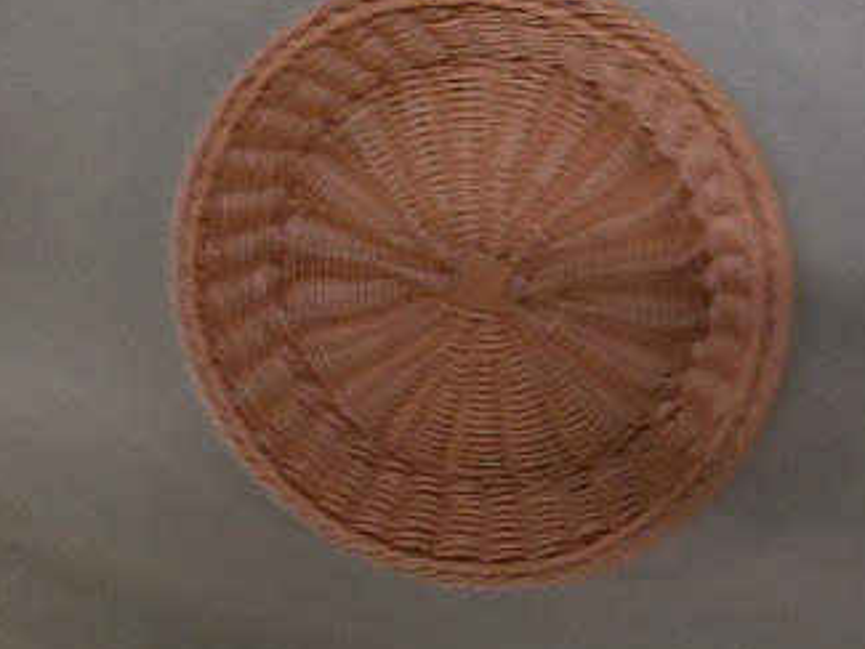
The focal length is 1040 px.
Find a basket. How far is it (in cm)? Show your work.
Pixel: (485, 280)
Edge pixels: (176, 276), (791, 276)
Size in pixels = 791 - 176 = 615 px
Real size ≈ 28.9 cm
Distance = focal length * real size / size in pixels = 1040 * 28.9 / 615 = 48.9 cm
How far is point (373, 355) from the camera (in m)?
0.54
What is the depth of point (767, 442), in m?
0.54
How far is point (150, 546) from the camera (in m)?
0.60
